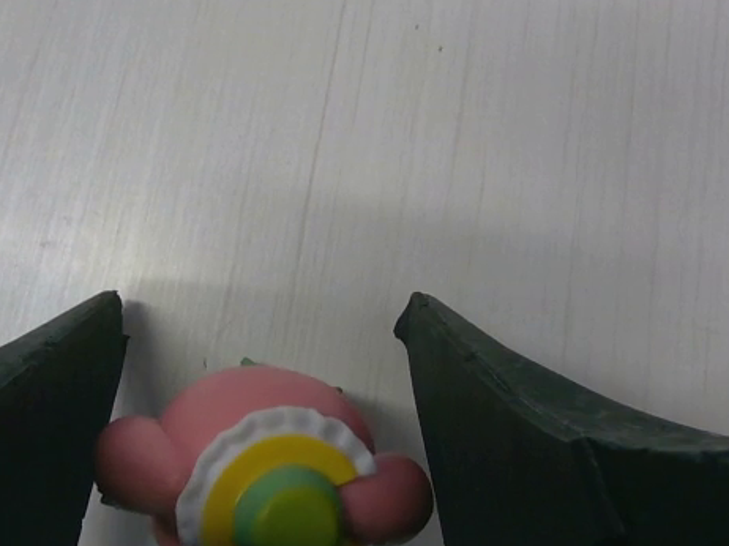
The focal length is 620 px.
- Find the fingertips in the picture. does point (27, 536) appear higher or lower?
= lower
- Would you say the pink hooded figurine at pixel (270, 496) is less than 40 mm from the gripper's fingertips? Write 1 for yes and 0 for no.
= 0
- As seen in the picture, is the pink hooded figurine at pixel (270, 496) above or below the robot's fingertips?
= below
